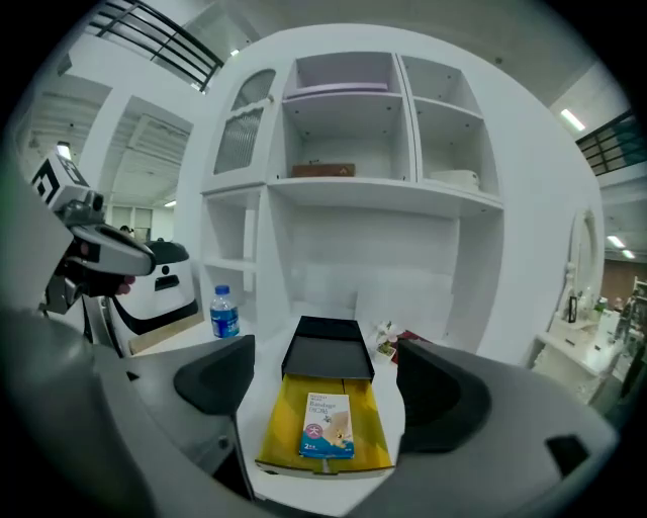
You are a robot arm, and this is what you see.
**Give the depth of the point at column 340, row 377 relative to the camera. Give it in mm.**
284 mm

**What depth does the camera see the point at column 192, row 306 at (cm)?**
80.1 cm

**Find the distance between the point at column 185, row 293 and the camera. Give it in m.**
0.750 m

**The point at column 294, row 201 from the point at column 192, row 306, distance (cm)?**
95.0 cm

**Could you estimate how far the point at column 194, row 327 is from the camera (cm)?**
44.9 cm

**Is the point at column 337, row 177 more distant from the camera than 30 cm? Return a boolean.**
true

